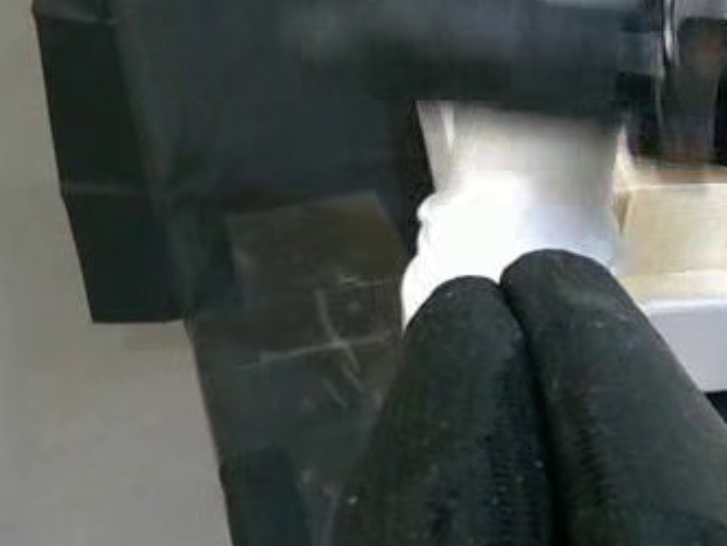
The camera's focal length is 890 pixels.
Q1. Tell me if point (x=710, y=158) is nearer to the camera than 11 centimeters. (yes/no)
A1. No

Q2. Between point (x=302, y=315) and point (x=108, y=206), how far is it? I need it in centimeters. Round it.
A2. Best guess: 69 centimeters.

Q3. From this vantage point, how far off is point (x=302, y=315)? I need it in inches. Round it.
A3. Maybe 11 inches.

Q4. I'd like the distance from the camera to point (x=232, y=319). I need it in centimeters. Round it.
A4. 28 centimeters, roughly.

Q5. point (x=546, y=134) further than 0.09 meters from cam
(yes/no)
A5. Yes

